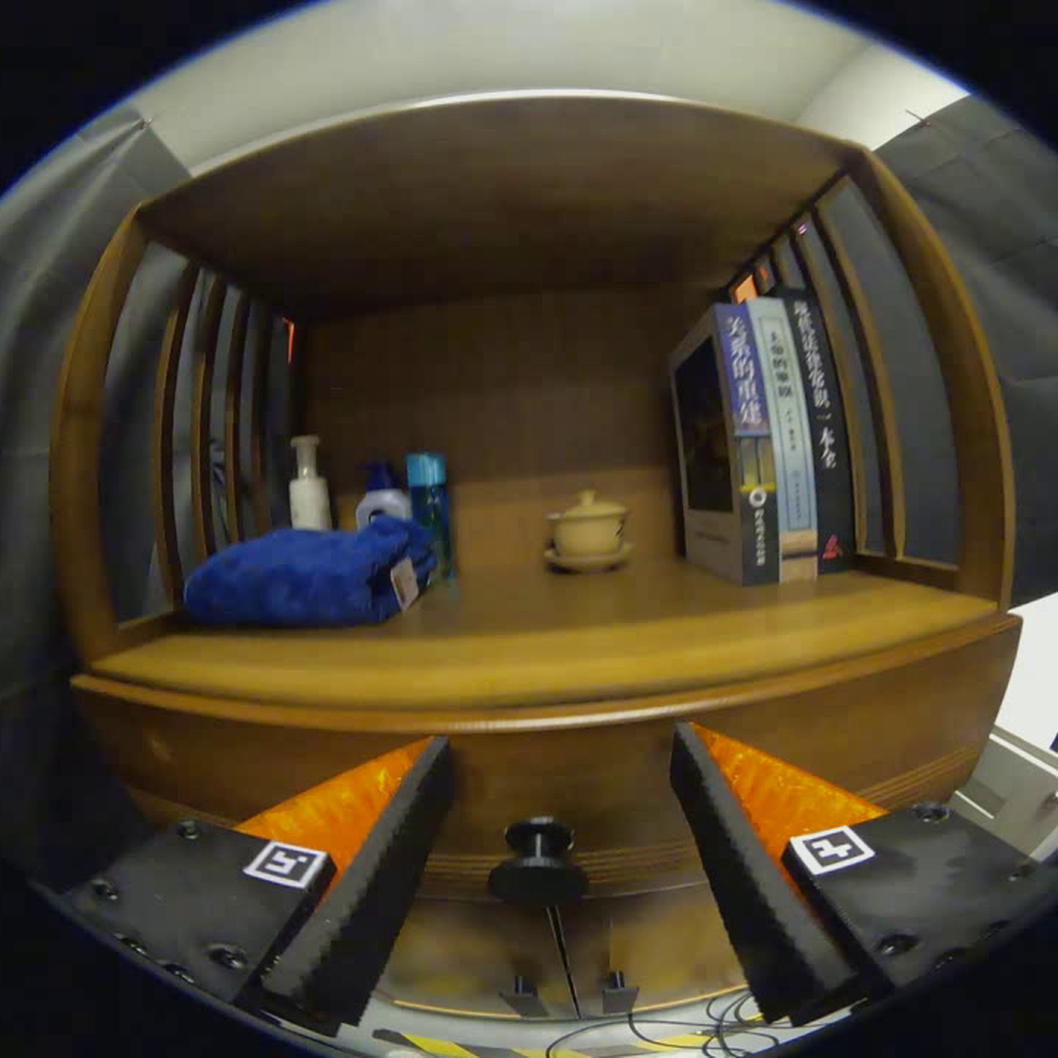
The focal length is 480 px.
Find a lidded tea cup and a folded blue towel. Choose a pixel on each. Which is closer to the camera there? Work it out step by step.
Lidded tea cup: pixel (587, 529), depth ≈ 44.7 cm
Folded blue towel: pixel (307, 575), depth ≈ 28.9 cm
Depths: 28.9 < 44.7
Closer: folded blue towel
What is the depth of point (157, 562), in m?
0.274
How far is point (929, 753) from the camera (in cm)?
16.3
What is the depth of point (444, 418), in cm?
52.9
